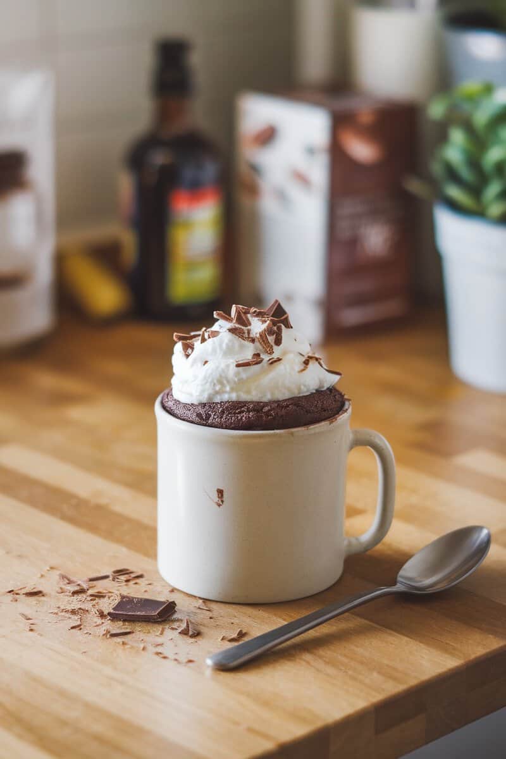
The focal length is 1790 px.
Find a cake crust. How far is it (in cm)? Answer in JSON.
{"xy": [259, 411], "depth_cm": 76.2}
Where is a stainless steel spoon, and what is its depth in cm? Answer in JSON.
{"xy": [410, 579], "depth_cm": 80.2}
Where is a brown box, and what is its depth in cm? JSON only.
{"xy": [326, 206], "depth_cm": 116.7}
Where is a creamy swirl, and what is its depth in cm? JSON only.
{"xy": [246, 362], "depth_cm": 76.0}
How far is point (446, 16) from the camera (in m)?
1.24
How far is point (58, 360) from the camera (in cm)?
116.7
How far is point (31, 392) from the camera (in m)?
1.09
